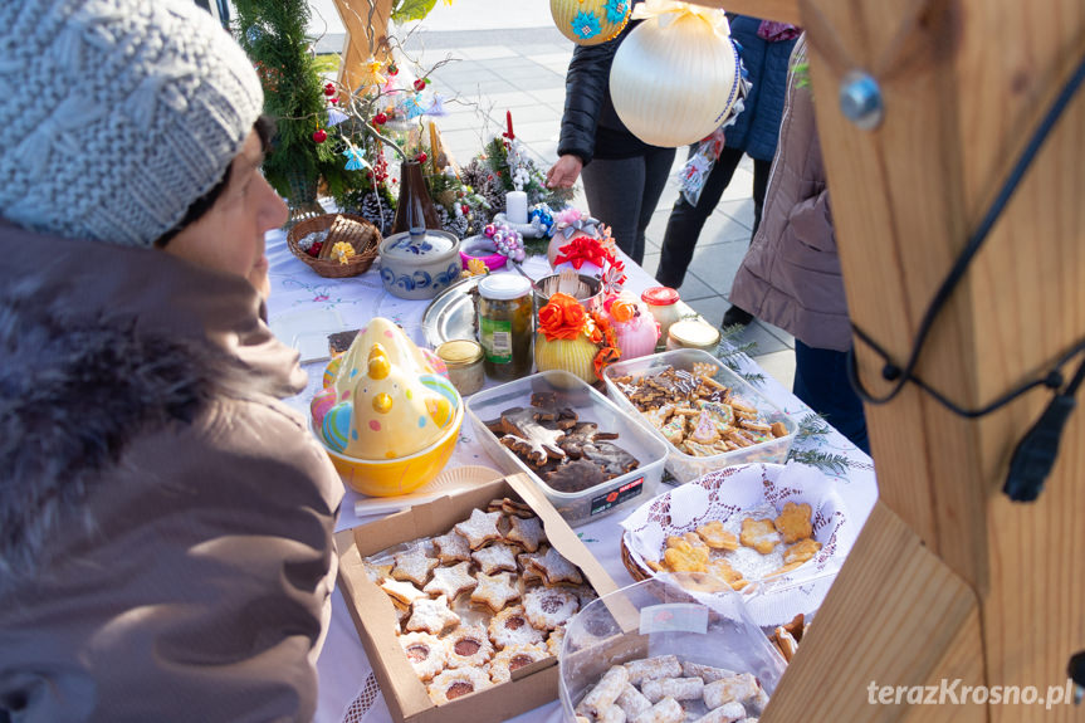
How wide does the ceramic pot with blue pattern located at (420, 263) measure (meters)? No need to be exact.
The ceramic pot with blue pattern located at (420, 263): about 0.15m.
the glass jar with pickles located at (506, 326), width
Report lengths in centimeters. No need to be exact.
Around 9cm, I'd say.
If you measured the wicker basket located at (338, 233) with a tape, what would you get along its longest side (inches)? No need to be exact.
7in or so.
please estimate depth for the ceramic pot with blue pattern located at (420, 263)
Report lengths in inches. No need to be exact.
That's 62in.
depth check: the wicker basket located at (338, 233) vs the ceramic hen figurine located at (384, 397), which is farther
My answer is the wicker basket.
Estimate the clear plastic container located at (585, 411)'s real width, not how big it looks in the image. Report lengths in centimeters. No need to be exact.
Around 17cm, I'd say.
